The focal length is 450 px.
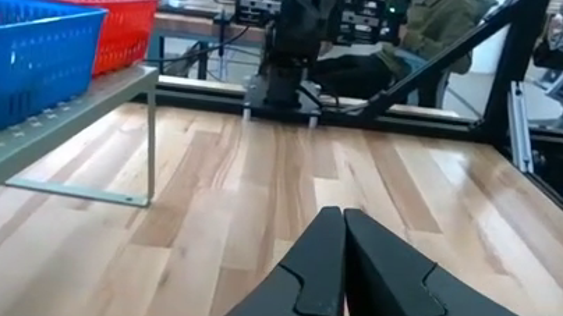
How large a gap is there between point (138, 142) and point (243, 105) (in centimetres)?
15.5

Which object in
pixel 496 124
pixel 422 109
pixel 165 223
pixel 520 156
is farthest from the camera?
pixel 422 109

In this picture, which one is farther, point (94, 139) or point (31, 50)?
point (94, 139)

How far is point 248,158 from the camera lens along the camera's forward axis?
47.2cm

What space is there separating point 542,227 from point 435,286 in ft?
1.35

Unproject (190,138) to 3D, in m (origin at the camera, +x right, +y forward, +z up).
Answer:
(-0.099, 0.497, 0.021)

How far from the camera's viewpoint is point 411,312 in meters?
0.06

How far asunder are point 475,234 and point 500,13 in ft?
1.03

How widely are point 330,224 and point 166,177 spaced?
34.2 centimetres

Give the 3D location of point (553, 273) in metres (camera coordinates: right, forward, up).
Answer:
(0.220, 0.354, -0.093)

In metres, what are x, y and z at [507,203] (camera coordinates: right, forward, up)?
(0.229, 0.445, -0.046)

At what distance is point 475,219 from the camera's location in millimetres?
414

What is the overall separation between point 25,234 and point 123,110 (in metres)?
0.24

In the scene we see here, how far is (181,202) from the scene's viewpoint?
385 millimetres

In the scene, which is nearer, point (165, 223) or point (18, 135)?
point (18, 135)

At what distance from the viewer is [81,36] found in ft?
0.91

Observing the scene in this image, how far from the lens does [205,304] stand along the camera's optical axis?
28.7cm

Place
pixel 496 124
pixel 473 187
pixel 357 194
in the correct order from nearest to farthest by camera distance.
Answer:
pixel 357 194 → pixel 473 187 → pixel 496 124

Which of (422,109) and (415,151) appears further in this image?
(422,109)

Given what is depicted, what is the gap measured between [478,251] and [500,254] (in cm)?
1.9

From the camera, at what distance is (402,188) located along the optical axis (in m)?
0.45

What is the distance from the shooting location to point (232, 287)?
30.2 centimetres

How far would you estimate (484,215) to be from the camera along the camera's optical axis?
0.42 m
